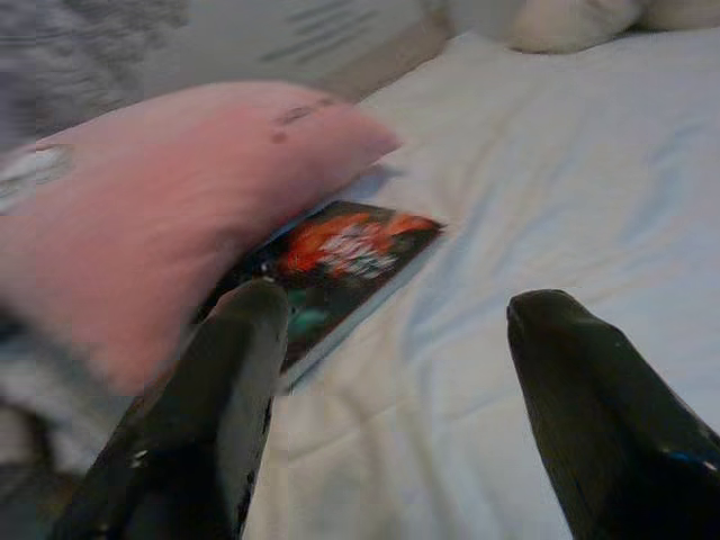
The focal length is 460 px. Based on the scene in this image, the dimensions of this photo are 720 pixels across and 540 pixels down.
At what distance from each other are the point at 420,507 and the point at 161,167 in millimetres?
302

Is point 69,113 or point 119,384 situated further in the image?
point 69,113

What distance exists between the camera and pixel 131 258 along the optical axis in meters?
0.31

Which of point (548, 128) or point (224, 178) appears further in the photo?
point (548, 128)

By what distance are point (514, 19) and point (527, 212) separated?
0.80 metres

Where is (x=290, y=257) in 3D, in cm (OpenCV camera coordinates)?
(-6.4, -1.2, 40.5)

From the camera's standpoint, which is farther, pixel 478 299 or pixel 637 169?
pixel 637 169

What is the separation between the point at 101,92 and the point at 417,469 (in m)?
0.50

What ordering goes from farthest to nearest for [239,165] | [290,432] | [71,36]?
1. [71,36]
2. [239,165]
3. [290,432]

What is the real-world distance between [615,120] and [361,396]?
502 mm

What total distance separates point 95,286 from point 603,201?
42.5 centimetres

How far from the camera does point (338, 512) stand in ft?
0.84

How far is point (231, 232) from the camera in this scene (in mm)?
346

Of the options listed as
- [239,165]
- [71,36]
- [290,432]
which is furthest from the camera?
[71,36]

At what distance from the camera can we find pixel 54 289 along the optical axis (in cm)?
31.3

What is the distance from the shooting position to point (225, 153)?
37.1cm

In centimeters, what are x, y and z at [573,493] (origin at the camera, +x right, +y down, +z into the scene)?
(3.4, 3.6, 7.4)

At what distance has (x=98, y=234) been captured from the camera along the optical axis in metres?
0.32

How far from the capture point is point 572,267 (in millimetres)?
352

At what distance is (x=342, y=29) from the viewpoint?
824mm

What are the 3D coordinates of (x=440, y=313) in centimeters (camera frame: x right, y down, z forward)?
(5.5, 3.1, 33.2)

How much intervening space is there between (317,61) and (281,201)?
0.48 m

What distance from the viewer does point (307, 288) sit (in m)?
0.36
